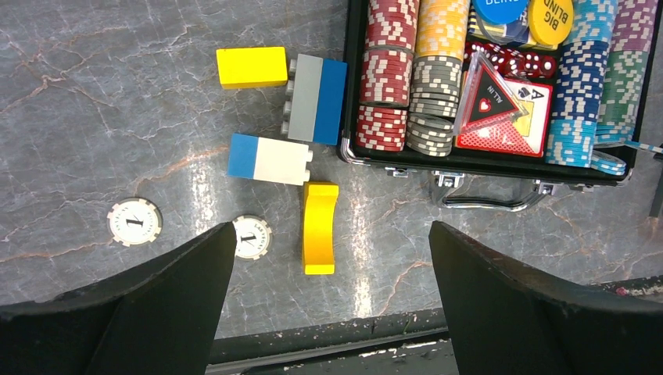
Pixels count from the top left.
hey which is further back, point (571, 131) or point (141, 330)
Answer in a sentence.
In terms of distance to the camera, between point (571, 131) and point (141, 330) the larger belongs to point (571, 131).
does point (101, 219) sit closer to the lens than point (325, 291) does
Yes or no?
Yes.
Please estimate how far point (101, 219) lies from point (118, 348). Answer in a sentence.
Measured in 3D, the distance from point (101, 219) to point (118, 348) is 239 millimetres.
